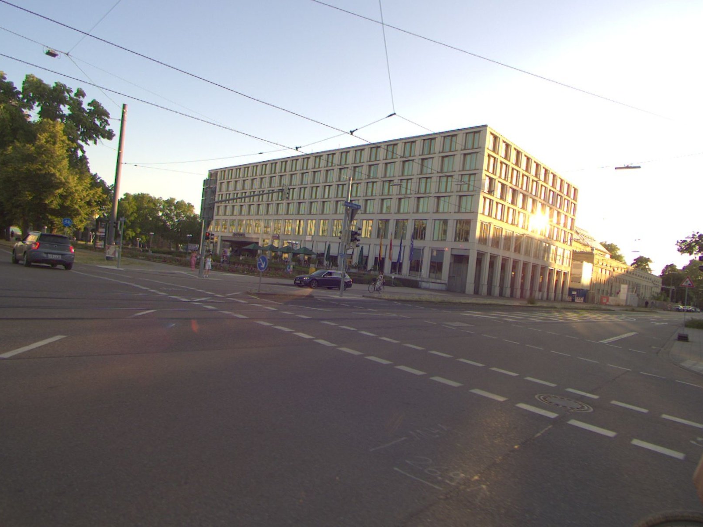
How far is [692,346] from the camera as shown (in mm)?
17812

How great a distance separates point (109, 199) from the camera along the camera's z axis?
4464 cm

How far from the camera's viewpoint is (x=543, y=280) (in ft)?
255

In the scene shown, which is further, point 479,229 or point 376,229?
point 376,229

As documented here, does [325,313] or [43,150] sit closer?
[325,313]

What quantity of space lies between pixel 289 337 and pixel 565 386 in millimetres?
5221

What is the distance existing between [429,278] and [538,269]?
947 inches

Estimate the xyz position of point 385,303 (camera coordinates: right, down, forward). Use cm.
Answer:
(168, 189, 2098)

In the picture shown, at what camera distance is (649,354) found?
14.1 m

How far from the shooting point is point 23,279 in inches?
545

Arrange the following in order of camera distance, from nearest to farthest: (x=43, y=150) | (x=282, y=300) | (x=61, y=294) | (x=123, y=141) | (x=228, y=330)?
(x=228, y=330)
(x=61, y=294)
(x=282, y=300)
(x=123, y=141)
(x=43, y=150)

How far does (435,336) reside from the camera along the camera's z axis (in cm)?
1147

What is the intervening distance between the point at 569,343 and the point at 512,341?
281cm

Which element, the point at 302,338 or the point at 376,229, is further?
the point at 376,229

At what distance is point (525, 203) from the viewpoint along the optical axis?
2755 inches

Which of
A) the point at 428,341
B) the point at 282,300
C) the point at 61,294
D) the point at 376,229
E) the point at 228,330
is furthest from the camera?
the point at 376,229

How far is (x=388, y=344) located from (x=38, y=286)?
10043mm

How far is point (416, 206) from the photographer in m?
67.6

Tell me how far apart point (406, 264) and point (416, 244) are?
345 centimetres

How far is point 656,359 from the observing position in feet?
42.3

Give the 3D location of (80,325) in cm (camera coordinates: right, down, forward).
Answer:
(-456, 102, 755)

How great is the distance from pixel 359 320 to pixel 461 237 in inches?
2011

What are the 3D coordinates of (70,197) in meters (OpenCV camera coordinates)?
(-23.30, -5.28, 37.54)
